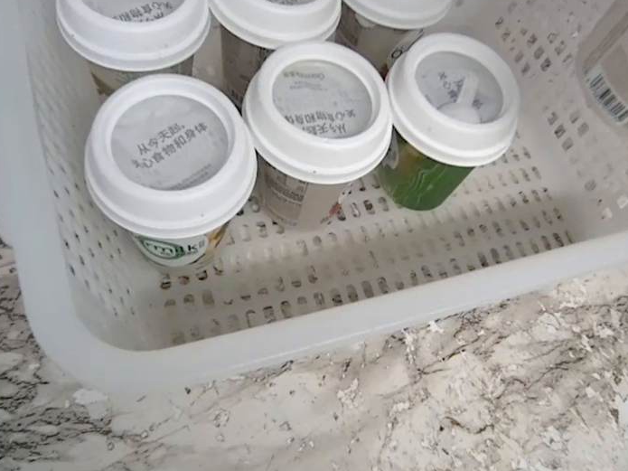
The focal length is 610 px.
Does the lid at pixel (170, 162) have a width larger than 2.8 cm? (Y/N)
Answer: Y
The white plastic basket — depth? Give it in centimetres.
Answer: 37.4
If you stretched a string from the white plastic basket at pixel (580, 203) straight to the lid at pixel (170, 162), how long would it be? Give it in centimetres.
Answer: 24.9
